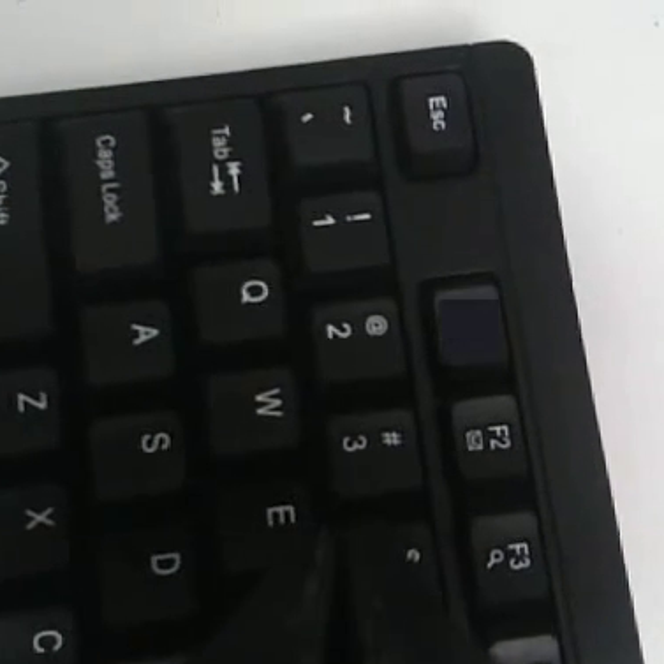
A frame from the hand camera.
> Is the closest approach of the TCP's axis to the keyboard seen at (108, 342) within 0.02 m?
No
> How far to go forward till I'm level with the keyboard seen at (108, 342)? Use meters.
0.035
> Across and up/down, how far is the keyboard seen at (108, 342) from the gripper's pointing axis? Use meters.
0.037 to the left; 0.031 up
